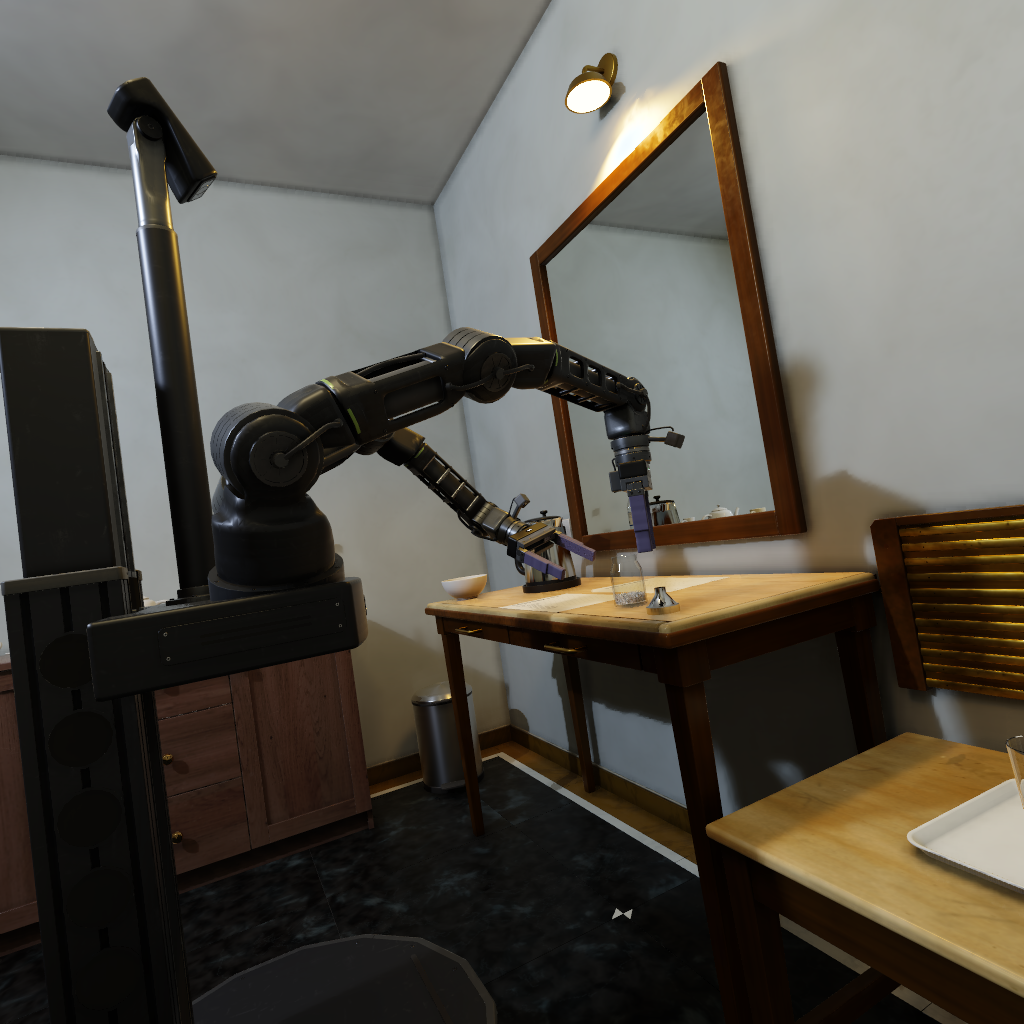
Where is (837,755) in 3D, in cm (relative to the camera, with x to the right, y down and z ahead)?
(70.9, 53.0, 132.2)

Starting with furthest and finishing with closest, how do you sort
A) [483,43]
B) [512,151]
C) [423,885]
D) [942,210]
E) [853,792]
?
[512,151], [483,43], [423,885], [942,210], [853,792]

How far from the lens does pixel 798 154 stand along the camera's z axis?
1.24 metres

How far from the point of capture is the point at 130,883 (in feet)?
2.25

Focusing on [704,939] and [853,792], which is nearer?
[853,792]

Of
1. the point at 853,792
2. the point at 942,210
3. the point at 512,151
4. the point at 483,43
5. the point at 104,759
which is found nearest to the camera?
the point at 104,759

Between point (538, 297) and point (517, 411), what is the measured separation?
1.532 feet

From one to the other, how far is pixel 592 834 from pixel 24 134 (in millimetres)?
3056

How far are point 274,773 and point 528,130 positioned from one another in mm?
2364

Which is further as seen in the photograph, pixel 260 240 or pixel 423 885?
pixel 260 240

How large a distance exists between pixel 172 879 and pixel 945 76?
1706mm

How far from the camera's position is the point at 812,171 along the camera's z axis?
1220mm

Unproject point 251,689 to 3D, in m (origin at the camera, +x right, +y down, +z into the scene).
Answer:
(-0.859, 0.585, 2.002)

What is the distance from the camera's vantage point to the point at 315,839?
2.06m

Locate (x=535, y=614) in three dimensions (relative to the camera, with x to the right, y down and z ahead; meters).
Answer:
(0.052, 0.226, 1.336)

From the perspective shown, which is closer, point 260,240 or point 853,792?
point 853,792

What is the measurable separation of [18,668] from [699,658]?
0.90 metres

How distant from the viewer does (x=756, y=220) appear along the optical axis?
4.425 feet

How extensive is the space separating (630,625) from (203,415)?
208.1 centimetres

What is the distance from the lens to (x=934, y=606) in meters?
1.09

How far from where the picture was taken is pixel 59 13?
1.73 metres

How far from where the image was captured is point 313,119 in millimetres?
2281

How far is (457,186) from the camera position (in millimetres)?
2701
